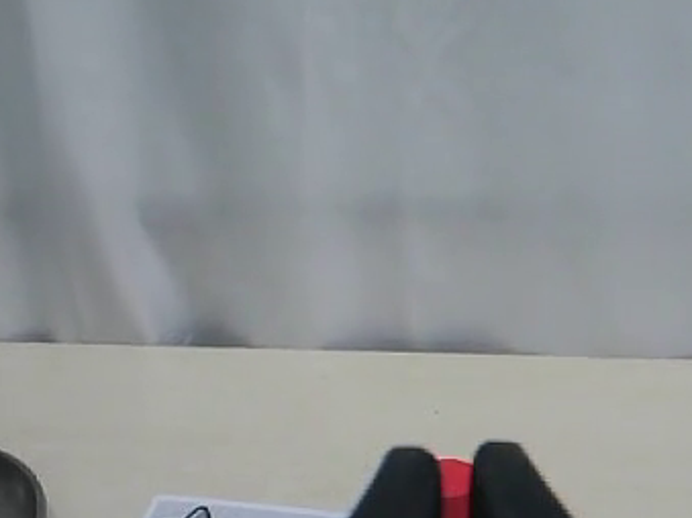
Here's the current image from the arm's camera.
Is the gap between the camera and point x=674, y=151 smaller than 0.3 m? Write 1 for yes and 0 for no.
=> 0
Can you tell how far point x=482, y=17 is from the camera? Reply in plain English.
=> The distance between the lens and point x=482, y=17 is 65.1 cm.
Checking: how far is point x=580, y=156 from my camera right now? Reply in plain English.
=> Point x=580, y=156 sits 66.6 cm from the camera.
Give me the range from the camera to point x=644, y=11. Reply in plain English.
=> Point x=644, y=11 sits 62.5 cm from the camera.
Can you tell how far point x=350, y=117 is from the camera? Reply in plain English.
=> The distance between the lens and point x=350, y=117 is 69.8 cm.
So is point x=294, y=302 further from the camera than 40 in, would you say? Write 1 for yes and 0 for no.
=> 0
